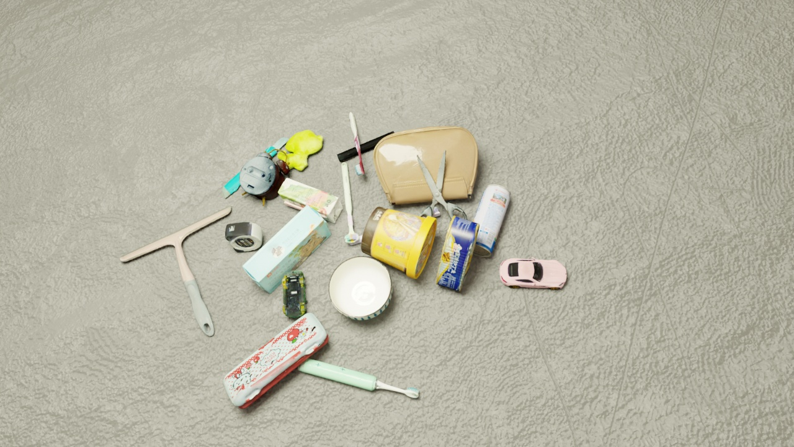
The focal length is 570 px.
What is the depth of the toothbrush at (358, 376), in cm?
101.1
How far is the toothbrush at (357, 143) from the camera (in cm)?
119.4
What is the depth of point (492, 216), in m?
1.06
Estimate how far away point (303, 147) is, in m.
1.20
